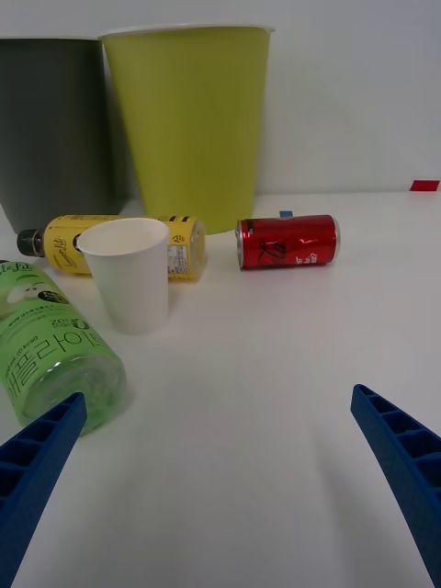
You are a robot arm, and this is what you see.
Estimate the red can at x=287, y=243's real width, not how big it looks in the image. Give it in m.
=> 0.055
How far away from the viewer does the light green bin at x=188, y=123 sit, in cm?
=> 40.4
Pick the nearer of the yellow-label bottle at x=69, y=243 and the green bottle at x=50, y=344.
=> green bottle
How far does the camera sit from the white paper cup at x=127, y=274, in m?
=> 0.267
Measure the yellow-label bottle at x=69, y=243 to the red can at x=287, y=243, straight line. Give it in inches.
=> 8.8
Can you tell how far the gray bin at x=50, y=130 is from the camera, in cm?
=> 42.3
